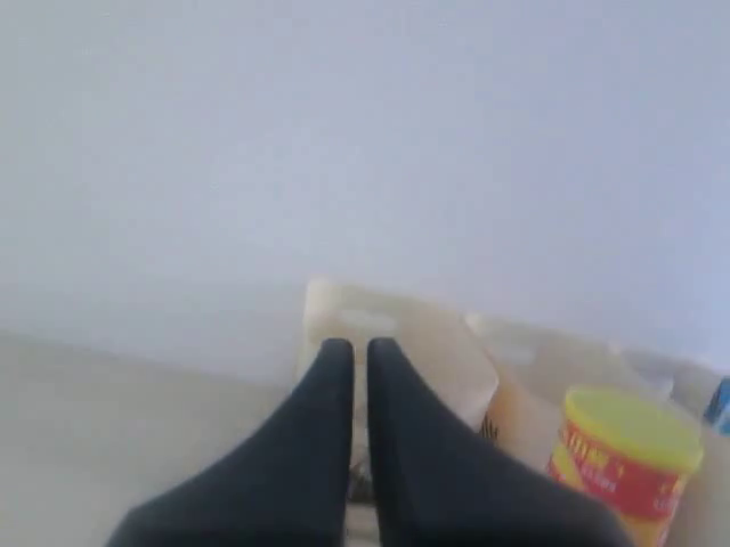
Input: depth from camera for the spot at (607, 99)
(Unit: cm) Answer in JSON.
Output: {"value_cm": 65}
Input: What distance separates the yellow tube seen at (622, 456) from the camera? (Unit: cm) Answer in JSON.
Output: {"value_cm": 28}
Input: Along the viewing direction, how far away is the spot at (315, 259)? (Unit: cm) Answer in JSON.
Output: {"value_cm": 69}
Input: Compute the depth of the spot at (728, 377) in camera coordinates. (Unit: cm) Answer in JSON.
Output: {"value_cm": 66}
